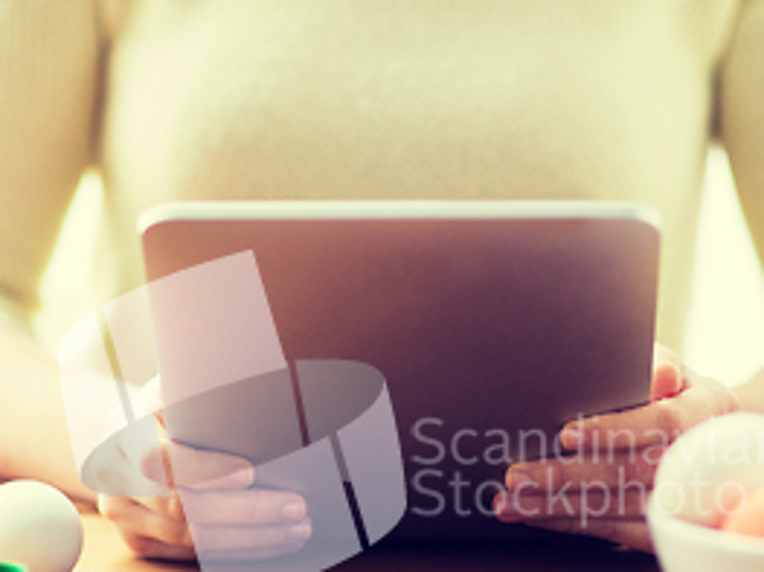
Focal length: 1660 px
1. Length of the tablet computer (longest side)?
Looks like 22.9 cm.
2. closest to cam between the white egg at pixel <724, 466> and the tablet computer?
The white egg.
